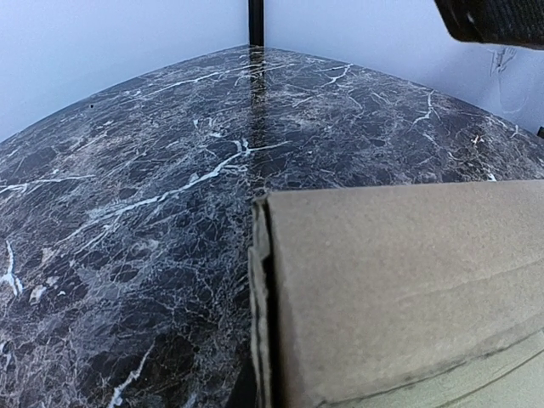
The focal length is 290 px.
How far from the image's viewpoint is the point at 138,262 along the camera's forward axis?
17.6 cm

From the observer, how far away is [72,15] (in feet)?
1.17

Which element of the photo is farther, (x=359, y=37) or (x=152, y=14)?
(x=359, y=37)

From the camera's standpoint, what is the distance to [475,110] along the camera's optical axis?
1.257ft

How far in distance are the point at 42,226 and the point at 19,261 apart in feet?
0.13

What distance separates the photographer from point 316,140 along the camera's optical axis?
0.937ft

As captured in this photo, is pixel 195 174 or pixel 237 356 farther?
pixel 195 174

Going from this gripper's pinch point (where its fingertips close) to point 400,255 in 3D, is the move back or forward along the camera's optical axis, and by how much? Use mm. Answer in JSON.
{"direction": "back", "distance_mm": 35}

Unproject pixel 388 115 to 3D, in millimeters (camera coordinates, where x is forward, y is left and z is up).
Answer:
(341, -158, 116)

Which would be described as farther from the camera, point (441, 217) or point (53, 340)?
point (53, 340)

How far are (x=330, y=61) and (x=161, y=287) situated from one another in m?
0.54

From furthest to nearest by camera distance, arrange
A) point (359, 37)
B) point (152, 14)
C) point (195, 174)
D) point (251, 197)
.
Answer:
point (359, 37) → point (152, 14) → point (195, 174) → point (251, 197)

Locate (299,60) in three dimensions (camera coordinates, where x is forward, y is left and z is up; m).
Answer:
(0.529, -0.069, 0.287)

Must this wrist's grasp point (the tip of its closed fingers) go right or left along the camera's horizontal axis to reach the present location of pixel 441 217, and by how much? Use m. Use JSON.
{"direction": "right", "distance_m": 0.041}

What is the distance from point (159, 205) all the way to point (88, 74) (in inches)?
16.28

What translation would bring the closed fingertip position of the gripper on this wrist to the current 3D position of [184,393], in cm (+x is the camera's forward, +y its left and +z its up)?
(2.4, 4.1, -3.6)

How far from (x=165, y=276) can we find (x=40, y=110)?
461mm

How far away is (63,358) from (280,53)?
633 mm

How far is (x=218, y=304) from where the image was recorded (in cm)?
15.5

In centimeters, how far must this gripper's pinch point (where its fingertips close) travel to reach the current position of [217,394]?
5.0

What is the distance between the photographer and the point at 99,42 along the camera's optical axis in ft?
1.39

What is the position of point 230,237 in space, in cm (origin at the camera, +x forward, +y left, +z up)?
(19.2, 2.3, -2.1)

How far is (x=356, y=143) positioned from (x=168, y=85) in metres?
0.32

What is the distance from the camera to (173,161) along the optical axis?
0.26 m

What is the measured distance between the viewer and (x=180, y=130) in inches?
12.09

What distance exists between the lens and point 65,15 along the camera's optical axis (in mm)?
347

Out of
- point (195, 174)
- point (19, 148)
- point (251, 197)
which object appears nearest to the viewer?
point (251, 197)
